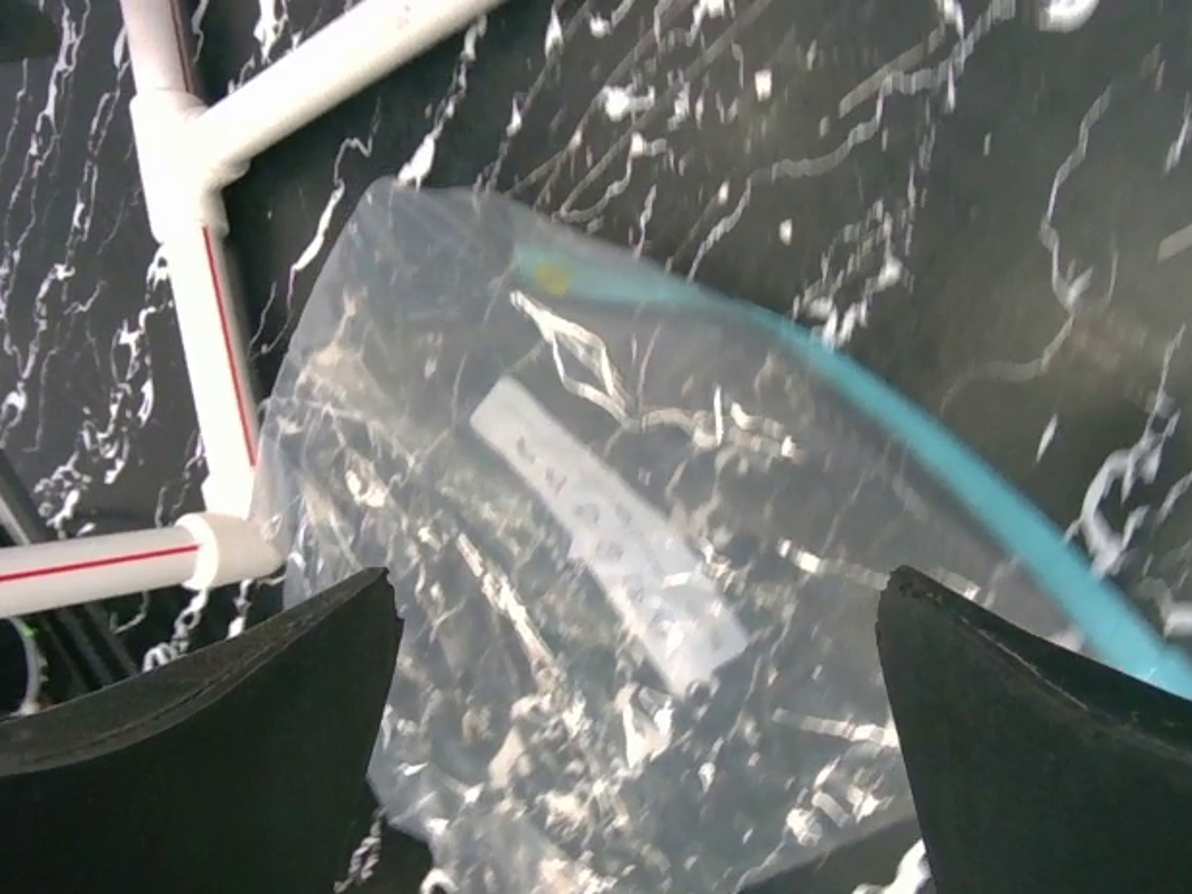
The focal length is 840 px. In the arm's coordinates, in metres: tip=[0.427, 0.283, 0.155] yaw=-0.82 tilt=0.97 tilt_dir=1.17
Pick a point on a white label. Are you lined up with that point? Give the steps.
White label: pixel (629, 546)
Going straight down, the gripper lands at: (855, 522)
Gap right in the picture ≈ -0.085 m
Gap up in the picture ≈ -0.011 m
Picture right, in the arm's axes = (cos(yaw), sin(yaw)) = (cos(-0.82), sin(-0.82)) = (0.682, -0.731)
Picture up, in the arm's axes = (-sin(yaw), cos(yaw)) = (0.731, 0.682)
Move = gap right × picture right + gap up × picture up = -0.085 × (0.682, -0.731) + (-0.011) × (0.731, 0.682) = (-0.066, 0.055) m
Goal = tip + move = (0.427, 0.283) + (-0.066, 0.055) = (0.361, 0.338) m
Distance to move = √((-0.066)² + 0.055²) = 0.086 m
Lined up (within 0.02 m)? 0.086 ≥ 0.02, so no
